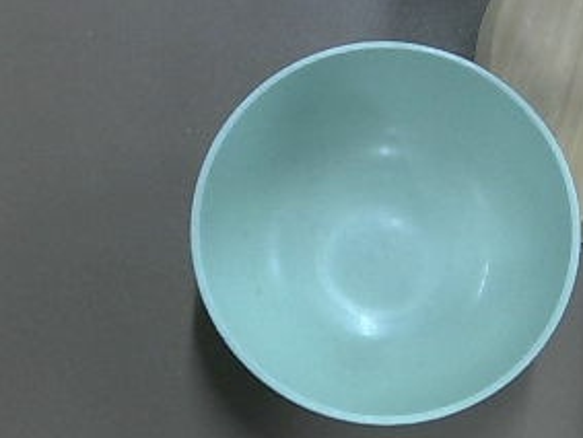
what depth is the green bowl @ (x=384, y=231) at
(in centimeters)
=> Roughly 37.4cm from the viewpoint.
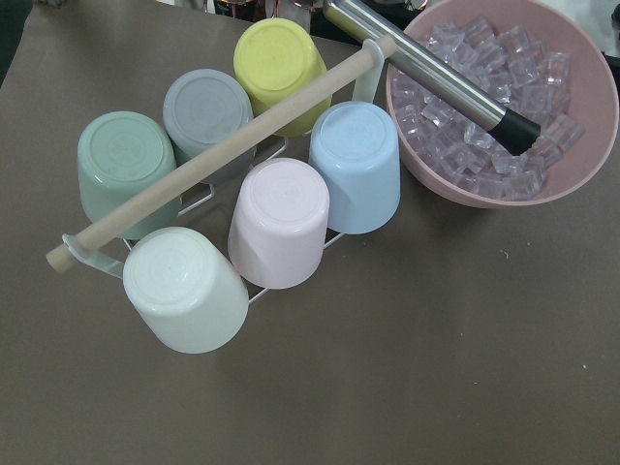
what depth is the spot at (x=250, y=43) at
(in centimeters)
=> Roughly 30.1cm from the viewpoint.
